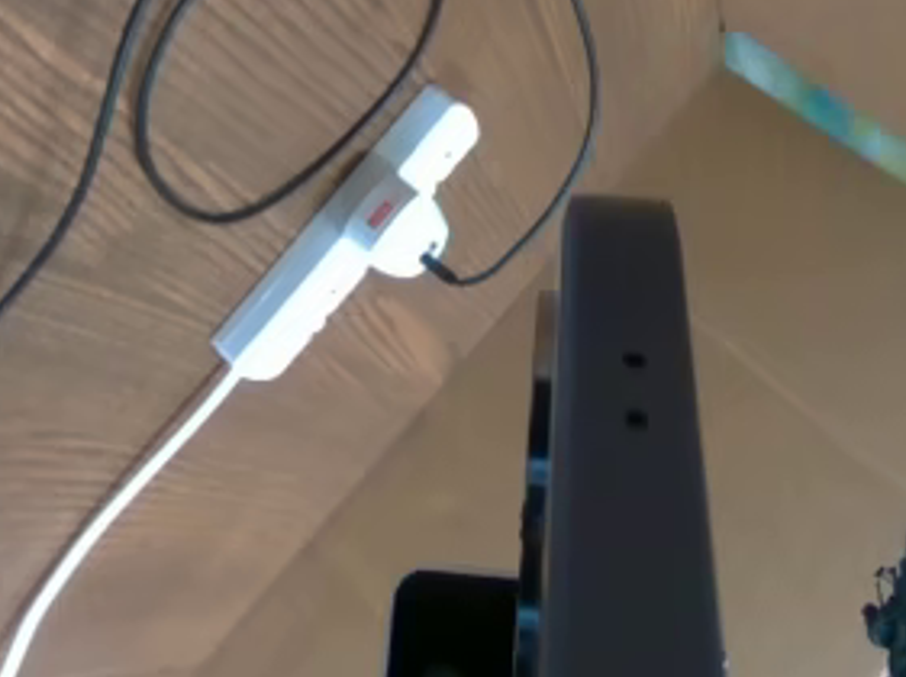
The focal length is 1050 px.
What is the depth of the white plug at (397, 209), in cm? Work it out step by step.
Actual size ≈ 20.7 cm
Edges: (256, 379), (475, 117)
Apparent size = √((475 - 256)² + (379 - 117)²) = 341 px
Depth = focal length × actual size / apparent size = 1050 × 20.7 / 341 = 63.7 cm
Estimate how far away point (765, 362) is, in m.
0.909
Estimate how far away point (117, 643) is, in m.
0.792
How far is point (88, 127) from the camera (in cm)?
43.9
